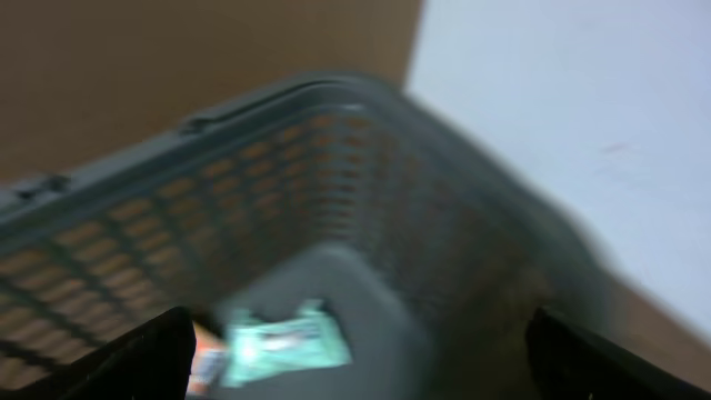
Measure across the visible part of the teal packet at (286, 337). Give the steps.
Real size ≈ 12.4 cm
Edge pixels: (229, 350), (338, 327)
Size in the image = √((338 − 229)² + (350 − 327)²) = 111 px
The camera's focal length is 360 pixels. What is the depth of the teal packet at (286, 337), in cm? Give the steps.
Distance from the camera = focal length × real size / size in the image = 360 × 12.4 / 111 = 40.2 cm
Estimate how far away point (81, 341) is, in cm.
32.8
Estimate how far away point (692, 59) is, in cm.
37.5
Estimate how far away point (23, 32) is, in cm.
28.3
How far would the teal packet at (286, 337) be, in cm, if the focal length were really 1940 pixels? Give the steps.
Distance from the camera = focal length × real size / size in the image = 1940 × 12.4 / 111 = 216.7 cm
